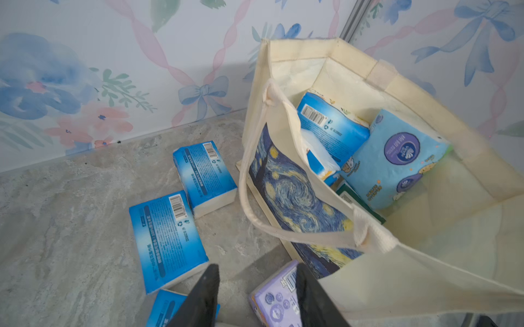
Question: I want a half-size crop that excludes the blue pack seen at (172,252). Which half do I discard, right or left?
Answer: Left.

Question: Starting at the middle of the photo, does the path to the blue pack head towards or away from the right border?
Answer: Away from.

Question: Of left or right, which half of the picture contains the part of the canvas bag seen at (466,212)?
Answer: Right.

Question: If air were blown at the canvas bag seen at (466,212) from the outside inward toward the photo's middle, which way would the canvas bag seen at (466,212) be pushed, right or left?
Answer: Left.

